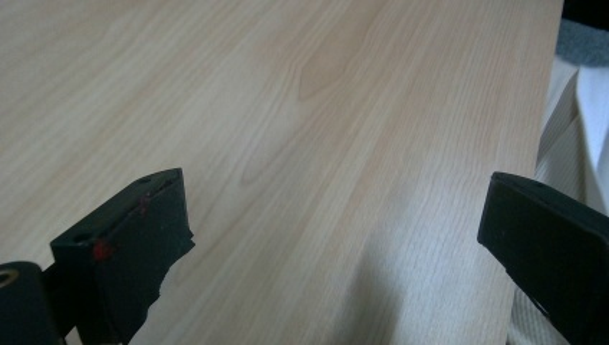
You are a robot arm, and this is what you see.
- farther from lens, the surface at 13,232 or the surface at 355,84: the surface at 355,84
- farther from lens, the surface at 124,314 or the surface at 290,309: the surface at 290,309
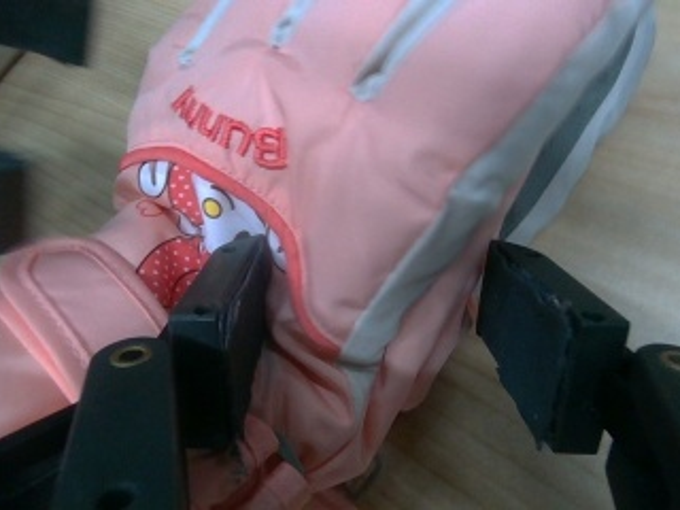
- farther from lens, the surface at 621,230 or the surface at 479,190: the surface at 621,230
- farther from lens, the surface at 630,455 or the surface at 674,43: the surface at 674,43
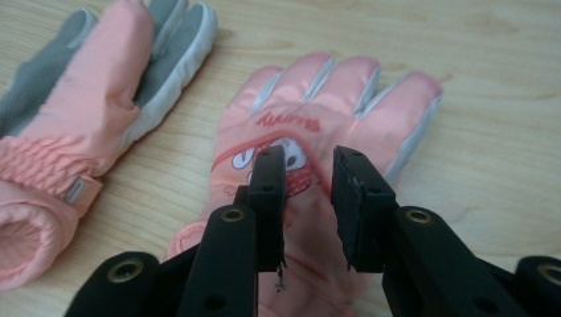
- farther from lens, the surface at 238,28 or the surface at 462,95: the surface at 238,28
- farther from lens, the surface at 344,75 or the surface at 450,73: the surface at 450,73
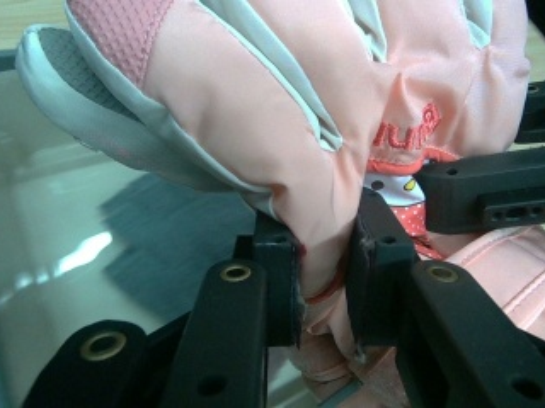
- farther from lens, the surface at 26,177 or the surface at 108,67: the surface at 26,177
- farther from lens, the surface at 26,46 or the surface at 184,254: the surface at 184,254
